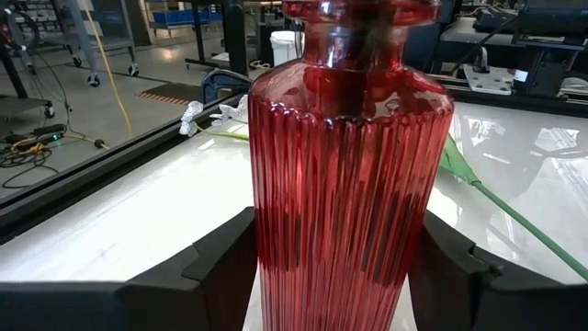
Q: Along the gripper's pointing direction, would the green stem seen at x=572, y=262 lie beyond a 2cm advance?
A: yes
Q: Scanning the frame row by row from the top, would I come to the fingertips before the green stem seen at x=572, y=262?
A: yes
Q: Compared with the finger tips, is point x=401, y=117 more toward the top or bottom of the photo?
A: top
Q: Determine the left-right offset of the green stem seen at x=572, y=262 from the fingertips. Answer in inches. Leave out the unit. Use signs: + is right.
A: 5.6
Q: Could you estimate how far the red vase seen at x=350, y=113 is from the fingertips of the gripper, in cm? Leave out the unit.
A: 5.6
